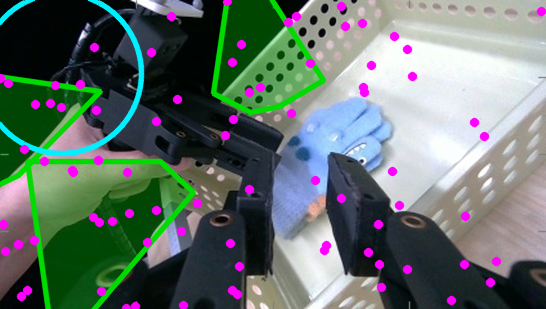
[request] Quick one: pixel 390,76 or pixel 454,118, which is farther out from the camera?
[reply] pixel 390,76
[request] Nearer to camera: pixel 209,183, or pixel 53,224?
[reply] pixel 53,224
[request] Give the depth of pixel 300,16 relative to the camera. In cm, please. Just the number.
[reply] 25.9
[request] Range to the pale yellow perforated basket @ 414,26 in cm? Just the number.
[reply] 27.4
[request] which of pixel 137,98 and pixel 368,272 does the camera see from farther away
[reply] pixel 137,98
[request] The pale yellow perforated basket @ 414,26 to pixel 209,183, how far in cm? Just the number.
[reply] 26.2
